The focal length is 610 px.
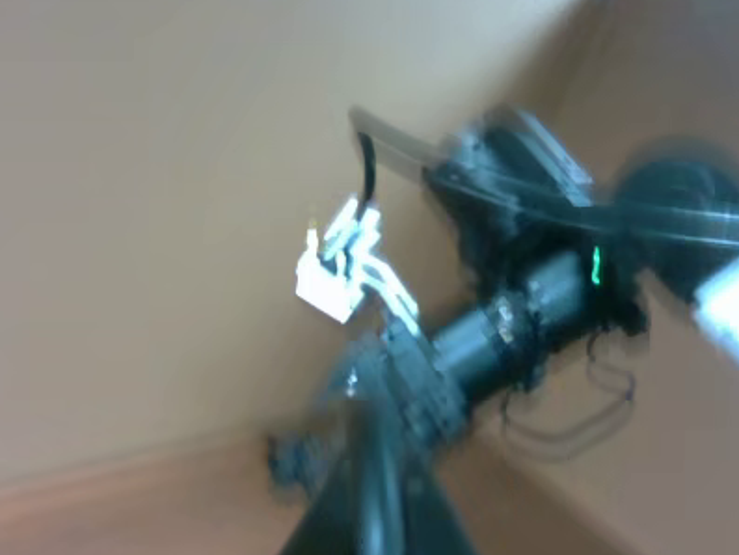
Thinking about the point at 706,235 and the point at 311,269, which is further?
the point at 311,269

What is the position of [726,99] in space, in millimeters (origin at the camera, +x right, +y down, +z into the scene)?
(490, -244, 799)

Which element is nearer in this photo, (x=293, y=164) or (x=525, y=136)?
(x=525, y=136)

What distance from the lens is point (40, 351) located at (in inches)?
22.81

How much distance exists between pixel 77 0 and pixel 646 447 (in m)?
0.897

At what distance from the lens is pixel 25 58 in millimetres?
457

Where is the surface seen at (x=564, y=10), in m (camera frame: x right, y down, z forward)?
(0.290, -0.396, 0.869)

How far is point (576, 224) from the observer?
0.301m

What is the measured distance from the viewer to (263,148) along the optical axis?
2.090 feet

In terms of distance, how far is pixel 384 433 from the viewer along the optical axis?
0.078 meters

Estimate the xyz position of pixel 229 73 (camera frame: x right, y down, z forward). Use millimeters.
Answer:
(-133, -195, 575)

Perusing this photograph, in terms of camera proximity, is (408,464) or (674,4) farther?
(674,4)

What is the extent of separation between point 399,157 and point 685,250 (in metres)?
0.546

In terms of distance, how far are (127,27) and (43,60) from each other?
0.232ft

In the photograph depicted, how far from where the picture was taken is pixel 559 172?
1.019 ft

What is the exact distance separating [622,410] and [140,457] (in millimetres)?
685

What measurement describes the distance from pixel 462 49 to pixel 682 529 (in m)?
0.737

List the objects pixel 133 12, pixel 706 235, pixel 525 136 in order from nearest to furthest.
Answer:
pixel 706 235, pixel 525 136, pixel 133 12

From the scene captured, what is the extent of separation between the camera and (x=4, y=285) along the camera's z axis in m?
0.529

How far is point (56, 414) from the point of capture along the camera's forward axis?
24.63 inches

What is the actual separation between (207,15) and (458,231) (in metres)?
0.347

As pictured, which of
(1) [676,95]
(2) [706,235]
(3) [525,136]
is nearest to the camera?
(2) [706,235]

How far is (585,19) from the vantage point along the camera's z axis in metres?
0.908
